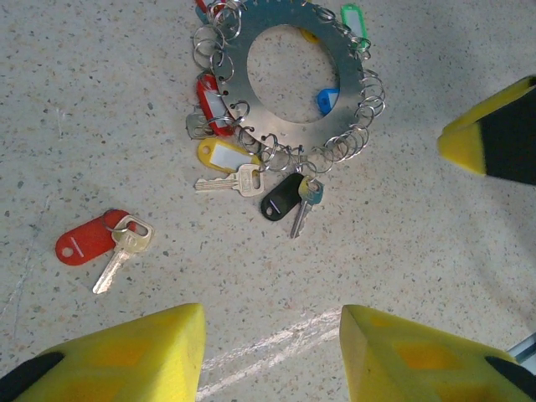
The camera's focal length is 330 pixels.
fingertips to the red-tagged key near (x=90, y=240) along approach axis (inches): 4
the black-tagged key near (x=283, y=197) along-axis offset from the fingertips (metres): 0.16
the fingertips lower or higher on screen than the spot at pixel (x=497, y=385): higher
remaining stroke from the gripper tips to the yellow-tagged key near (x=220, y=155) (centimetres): 17
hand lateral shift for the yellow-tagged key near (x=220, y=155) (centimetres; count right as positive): -4
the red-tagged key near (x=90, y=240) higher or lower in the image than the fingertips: higher
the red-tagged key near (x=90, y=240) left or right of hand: left
